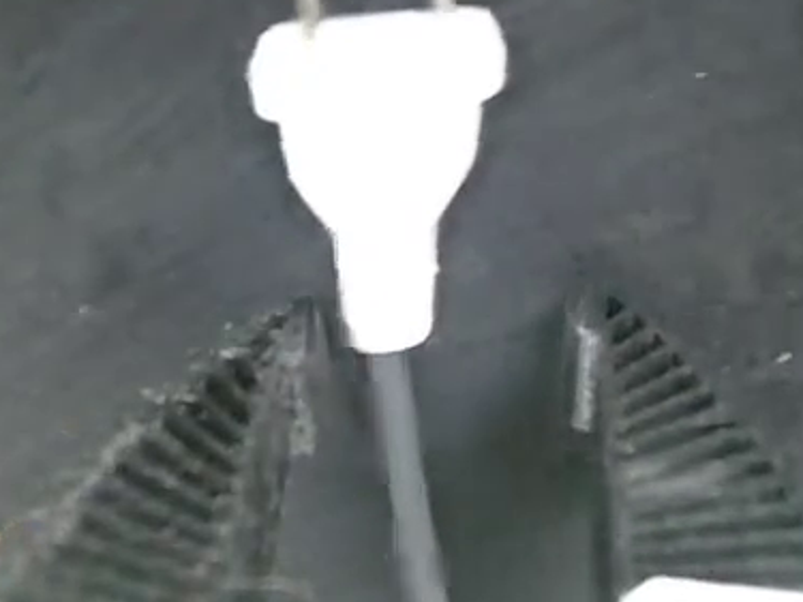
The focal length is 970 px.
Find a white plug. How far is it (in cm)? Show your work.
Pixel: (371, 97)
Endpoints: (248, 77), (478, 139)
Apparent size = √((478 - 248)² + (139 - 77)²) = 238 px
Physical size ≈ 2.6 cm
Depth = focal length × physical size / apparent size = 970 × 2.6 / 238 = 10.6 cm
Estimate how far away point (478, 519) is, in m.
0.135
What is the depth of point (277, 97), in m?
0.105
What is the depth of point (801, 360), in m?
0.127
